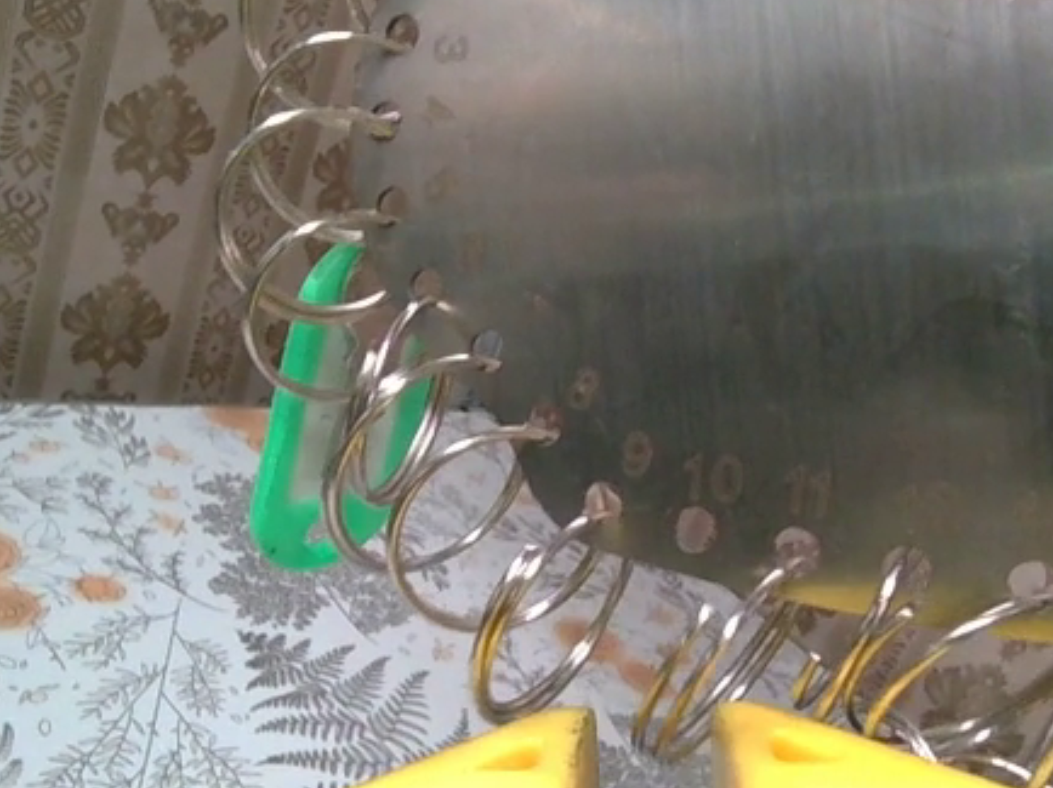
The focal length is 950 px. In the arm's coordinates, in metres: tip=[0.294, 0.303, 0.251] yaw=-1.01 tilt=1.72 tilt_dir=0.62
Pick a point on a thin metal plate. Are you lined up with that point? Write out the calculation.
Thin metal plate: pixel (991, 284)
Spot straight below the gripper: (657, 748)
Offset right in the picture ≈ 0.009 m
Offset up in the picture ≈ -0.004 m
Picture right, in the arm's axes = (cos(yaw), sin(yaw)) = (cos(-1.01), sin(-1.01)) = (0.532, -0.847)
Picture up, in the arm's axes = (-sin(yaw), cos(yaw)) = (0.847, 0.532)
Move = offset right × picture right + offset up × picture up = 0.009 × (0.532, -0.847) + (-0.004) × (0.847, 0.532) = (0.001, -0.010) m
Goal = tip + move = (0.294, 0.303) + (0.001, -0.010) = (0.295, 0.293) m
Length of the move = √(0.001² + (-0.010)²) = 0.010 m
Lined up (within 0.02 m)? 0.010 < 0.02, so yes
